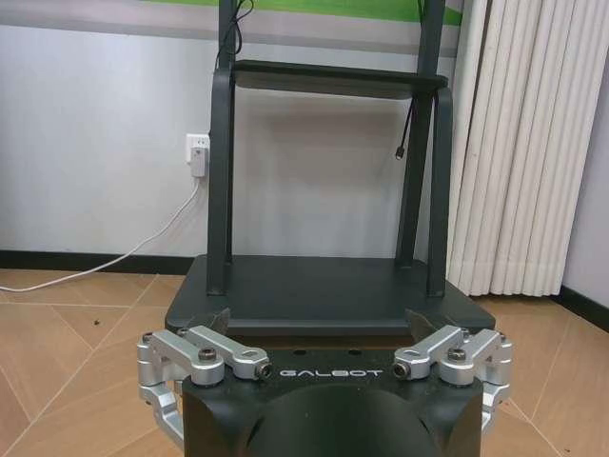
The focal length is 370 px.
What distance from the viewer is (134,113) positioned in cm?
105.8

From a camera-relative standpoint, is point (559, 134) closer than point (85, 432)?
No

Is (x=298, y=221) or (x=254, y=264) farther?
(x=298, y=221)

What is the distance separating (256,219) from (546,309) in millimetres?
895

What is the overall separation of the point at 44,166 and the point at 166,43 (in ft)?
1.654

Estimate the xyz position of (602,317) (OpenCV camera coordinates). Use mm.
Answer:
(806, 228, 979)

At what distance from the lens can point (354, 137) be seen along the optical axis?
3.631ft

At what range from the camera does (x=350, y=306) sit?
83.1cm

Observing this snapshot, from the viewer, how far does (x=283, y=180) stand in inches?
44.33

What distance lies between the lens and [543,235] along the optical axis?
1055mm

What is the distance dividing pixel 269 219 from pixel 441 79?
23.85 inches

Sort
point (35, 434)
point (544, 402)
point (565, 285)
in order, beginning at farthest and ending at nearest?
point (565, 285), point (544, 402), point (35, 434)

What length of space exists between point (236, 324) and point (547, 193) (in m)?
0.913

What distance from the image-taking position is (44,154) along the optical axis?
1.071 metres

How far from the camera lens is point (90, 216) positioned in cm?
112.4

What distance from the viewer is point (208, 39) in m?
1.022

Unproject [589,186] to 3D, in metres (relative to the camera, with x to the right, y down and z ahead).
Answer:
(0.812, -0.128, 1.032)

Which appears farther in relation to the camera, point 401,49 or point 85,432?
point 401,49

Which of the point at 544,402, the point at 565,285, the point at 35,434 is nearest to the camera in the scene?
the point at 35,434

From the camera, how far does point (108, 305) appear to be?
951 millimetres

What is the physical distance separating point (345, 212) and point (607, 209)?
699mm

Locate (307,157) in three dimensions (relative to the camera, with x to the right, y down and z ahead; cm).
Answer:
(2.5, -22.1, 111.3)

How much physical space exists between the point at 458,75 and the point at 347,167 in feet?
1.265
